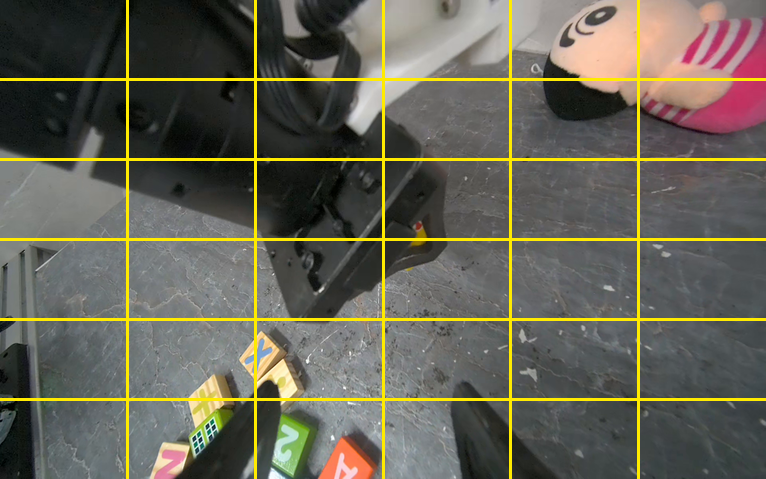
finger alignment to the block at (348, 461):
1.5 centimetres left and 12.3 centimetres down.
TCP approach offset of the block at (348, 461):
3.9 centimetres.
